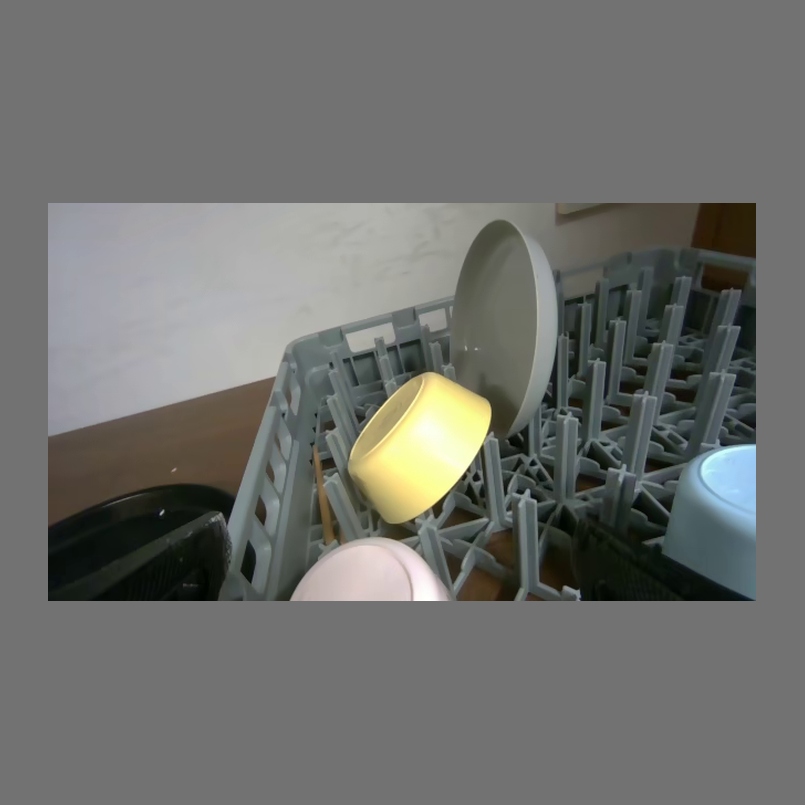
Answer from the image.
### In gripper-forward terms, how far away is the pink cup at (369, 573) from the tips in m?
The fingertips would come level with the pink cup at (369, 573) after a forward move of 0.021 metres.

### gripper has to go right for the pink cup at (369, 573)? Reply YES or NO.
NO

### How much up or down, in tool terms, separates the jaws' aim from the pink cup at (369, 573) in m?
To line the gripper up with the pink cup at (369, 573) in its own frame, it must move 0.041 metres down.

